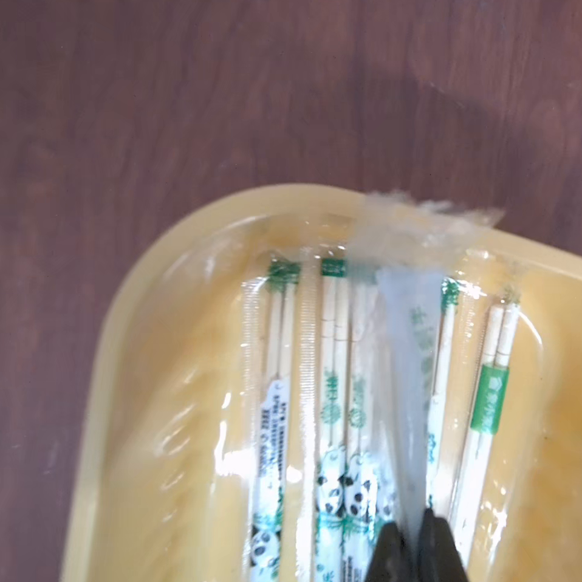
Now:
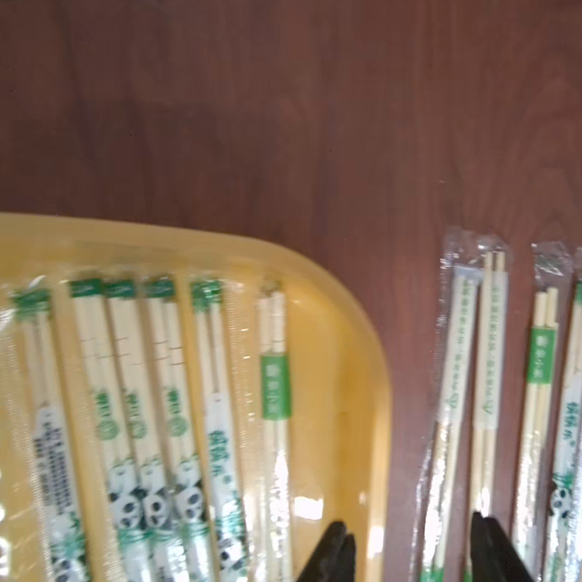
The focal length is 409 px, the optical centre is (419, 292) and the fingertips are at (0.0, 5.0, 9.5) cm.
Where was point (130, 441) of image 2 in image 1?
[347, 428]
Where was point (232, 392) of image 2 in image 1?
[447, 397]
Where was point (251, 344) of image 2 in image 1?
[472, 351]
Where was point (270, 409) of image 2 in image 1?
[483, 421]
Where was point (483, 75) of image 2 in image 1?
out of view
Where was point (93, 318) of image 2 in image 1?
[338, 300]
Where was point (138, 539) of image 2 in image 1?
[335, 526]
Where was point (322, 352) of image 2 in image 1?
[535, 372]
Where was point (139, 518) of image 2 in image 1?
[339, 505]
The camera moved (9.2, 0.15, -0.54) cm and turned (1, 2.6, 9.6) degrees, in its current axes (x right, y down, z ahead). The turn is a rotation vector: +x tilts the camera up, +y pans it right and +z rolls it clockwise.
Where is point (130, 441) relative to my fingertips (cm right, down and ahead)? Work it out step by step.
Match in image 1: (347, 428)
Lens distortion: small
With the camera's turn undone = (347, 428) rotated by (-1, -2.6, -9.6) degrees = (352, 449)
Parallax in x = 352 − 130 = 222 px
Pixels from centre = 352 − 419 = -67 px
Depth = (focal length × move right − pixels from centre × move ahead) / parallax = (409 × 9.2 − (-67) × (-0.54)) / 222 = (3762.8 − 36.18) / 222 = 3726.62 / 222 = 16.8 cm
Right of the camera ≈ -11.9 cm
Down from the camera ≈ 5.7 cm
Offset = (right, down, depth) − fingertips = (-11.9, 5.7, 16.8) − (0.0, 5.0, 9.5) = (-11.9, 0.7, 7.3) cm
Between the fingers? no
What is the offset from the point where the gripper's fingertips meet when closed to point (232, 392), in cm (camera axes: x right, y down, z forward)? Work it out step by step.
Match in image 1: (447, 397)
Lens distortion: small
With the camera's turn undone = (447, 397) rotated by (-1, -2.6, -9.6) degrees = (446, 400)
Parallax in x = 446 − 232 = 214 px
Pixels from centre = 446 − 419 = 27 px
Depth = (focal length × move right − pixels from centre × move ahead) / parallax = (409 × 9.2 − 27 × (-0.54)) / 214 = (3762.8 − (-14.58)) / 214 = 3777.38 / 214 = 17.7 cm
Right of the camera ≈ -8.0 cm
Down from the camera ≈ 4.0 cm
Offset = (right, down, depth) − fingertips = (-8.0, 4.0, 17.7) − (0.0, 5.0, 9.5) = (-8.0, -1.0, 8.2) cm
Between the fingers? no
